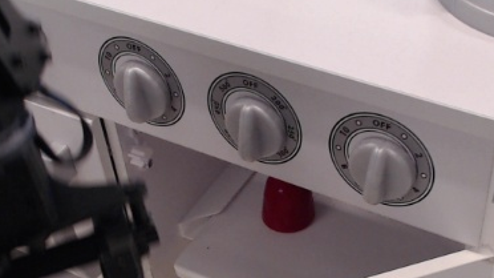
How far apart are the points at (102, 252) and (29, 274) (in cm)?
3.3
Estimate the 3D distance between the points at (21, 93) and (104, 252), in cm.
7.7
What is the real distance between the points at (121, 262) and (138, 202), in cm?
2.6
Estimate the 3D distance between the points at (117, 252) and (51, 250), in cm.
3.0
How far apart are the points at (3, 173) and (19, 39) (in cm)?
5.0
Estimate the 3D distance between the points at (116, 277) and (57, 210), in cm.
3.7
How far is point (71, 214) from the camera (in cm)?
33.0
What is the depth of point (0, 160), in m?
0.29
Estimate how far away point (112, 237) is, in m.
0.34
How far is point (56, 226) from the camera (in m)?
0.33
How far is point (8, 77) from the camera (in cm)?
28.1
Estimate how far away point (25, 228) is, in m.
0.32
